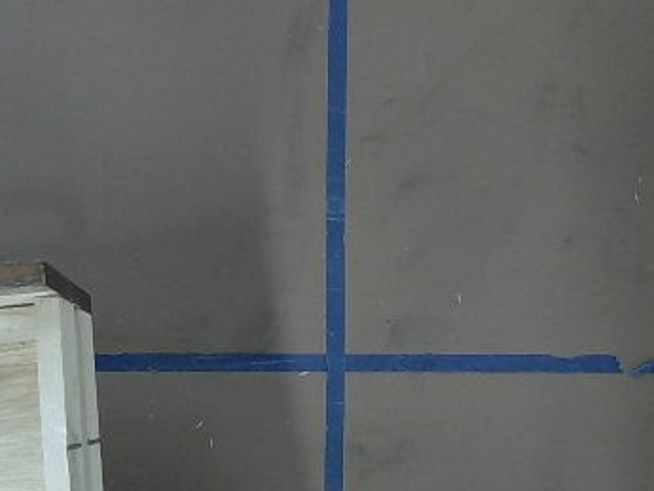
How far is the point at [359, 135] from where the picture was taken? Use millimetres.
477 mm
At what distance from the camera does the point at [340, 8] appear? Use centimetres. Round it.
48 cm
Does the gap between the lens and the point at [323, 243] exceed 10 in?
yes
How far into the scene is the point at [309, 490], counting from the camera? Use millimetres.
469 mm
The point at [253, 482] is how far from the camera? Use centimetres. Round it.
47 cm
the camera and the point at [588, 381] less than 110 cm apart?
yes
